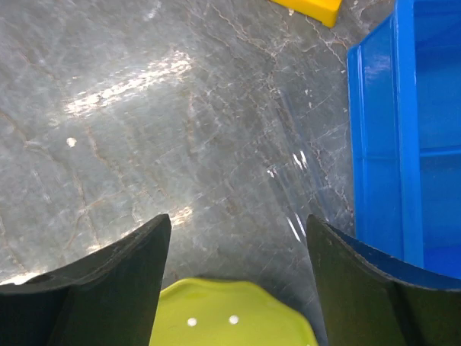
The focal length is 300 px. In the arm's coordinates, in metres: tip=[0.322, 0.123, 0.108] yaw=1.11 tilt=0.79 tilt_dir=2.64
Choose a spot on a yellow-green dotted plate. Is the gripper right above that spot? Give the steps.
Yellow-green dotted plate: pixel (209, 321)
Going straight down, the gripper lands at: (234, 198)
Gap right in the image ~ -0.022 m
Gap up in the image ~ -0.101 m
Image right, in the arm's axes = (cos(yaw), sin(yaw)) = (cos(1.11), sin(1.11)) = (0.445, 0.896)
Image up, in the arm's axes = (-sin(yaw), cos(yaw)) = (-0.896, 0.445)
Move = gap right * image right + gap up * image up = -0.022 * (0.445, 0.896) + (-0.101) * (-0.896, 0.445) = (0.081, -0.065) m
Goal = tip + move = (0.322, 0.123) + (0.081, -0.065) = (0.403, 0.058) m
Distance to move = sqrt(0.081**2 + (-0.065)**2) = 0.104 m
Lined up (within 0.02 m)? 0.104 >= 0.02, so no
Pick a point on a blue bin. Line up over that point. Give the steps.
Blue bin: pixel (401, 97)
Going straight down, the gripper lands at: (234, 198)
Gap right in the image ~ 0.086 m
Gap up in the image ~ 0.064 m
Image right, in the arm's axes = (cos(yaw), sin(yaw)) = (cos(1.11), sin(1.11)) = (0.445, 0.896)
Image up, in the arm's axes = (-sin(yaw), cos(yaw)) = (-0.896, 0.445)
Move = gap right * image right + gap up * image up = 0.086 * (0.445, 0.896) + 0.064 * (-0.896, 0.445) = (-0.019, 0.106) m
Goal = tip + move = (0.322, 0.123) + (-0.019, 0.106) = (0.303, 0.229) m
Distance to move = sqrt((-0.019)**2 + 0.106**2) = 0.108 m
Lined up to begin with (within 0.02 m)? 0.108 >= 0.02, so no
